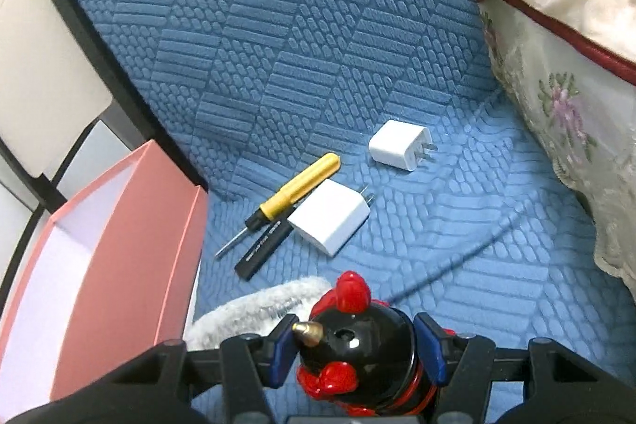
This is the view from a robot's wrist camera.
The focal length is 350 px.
Which way along the image's horizontal axis does the smaller white charger at (398, 144) need to go to meet the pink open box at (129, 248)? Reply with left or right. -> left
In the wrist camera image, does the pink open box at (129, 248) need to be moved right or left to be at the large white charger at (330, 218)? -> right
Taking the yellow-handled screwdriver at (287, 197) as reference, does the smaller white charger at (398, 144) lie to the right or left of it in the picture? -> right
Compared to the black flat stick at (262, 248), is the pink open box at (129, 248) more to the left or to the right in this photo? -> left
To get to the pink open box at (129, 248), what vertical direction in the photo does the smaller white charger at (398, 144) need to move in? -> down
